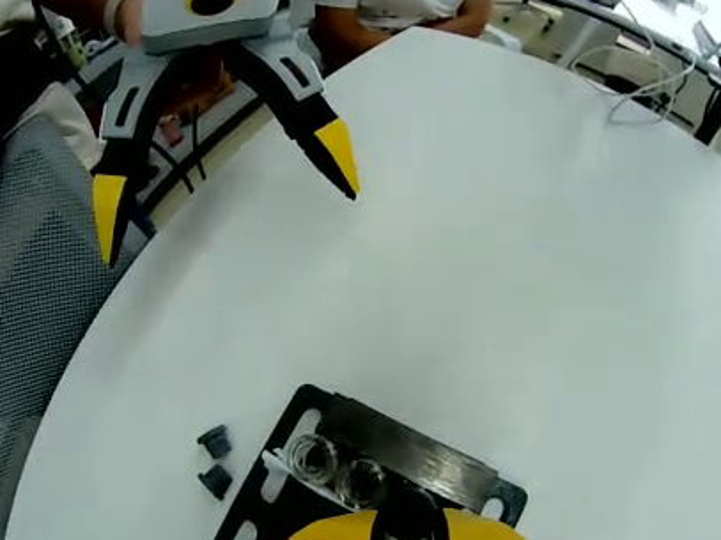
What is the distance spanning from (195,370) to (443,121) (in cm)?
29.1

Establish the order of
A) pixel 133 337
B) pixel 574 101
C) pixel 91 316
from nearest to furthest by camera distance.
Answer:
pixel 133 337 < pixel 91 316 < pixel 574 101

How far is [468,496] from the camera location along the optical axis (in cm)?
12.5

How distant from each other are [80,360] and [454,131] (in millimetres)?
360

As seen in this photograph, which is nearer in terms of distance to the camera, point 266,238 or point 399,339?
point 399,339

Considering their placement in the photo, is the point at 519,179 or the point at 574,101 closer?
the point at 519,179

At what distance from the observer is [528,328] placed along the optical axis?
20.7 cm

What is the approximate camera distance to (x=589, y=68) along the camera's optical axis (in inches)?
74.67

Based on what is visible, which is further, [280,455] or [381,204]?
[381,204]

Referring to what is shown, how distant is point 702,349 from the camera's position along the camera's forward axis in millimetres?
186

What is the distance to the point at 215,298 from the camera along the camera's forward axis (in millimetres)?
236

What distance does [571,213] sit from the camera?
0.258 m

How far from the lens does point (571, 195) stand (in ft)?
0.883

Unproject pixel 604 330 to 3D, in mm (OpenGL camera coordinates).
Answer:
(157, -34, -202)

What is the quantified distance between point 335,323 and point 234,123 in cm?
159.1

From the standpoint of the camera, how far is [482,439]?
0.174m

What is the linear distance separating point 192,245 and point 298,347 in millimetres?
124

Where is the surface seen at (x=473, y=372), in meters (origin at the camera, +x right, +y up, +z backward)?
(0.063, -0.056, -0.195)

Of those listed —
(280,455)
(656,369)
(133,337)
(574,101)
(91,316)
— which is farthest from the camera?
(574,101)

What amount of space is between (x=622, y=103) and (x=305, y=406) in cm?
50.6

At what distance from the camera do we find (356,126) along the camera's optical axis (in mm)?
327

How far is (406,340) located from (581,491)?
0.439 feet

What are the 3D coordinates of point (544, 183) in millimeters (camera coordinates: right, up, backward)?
(148, 76, -277)
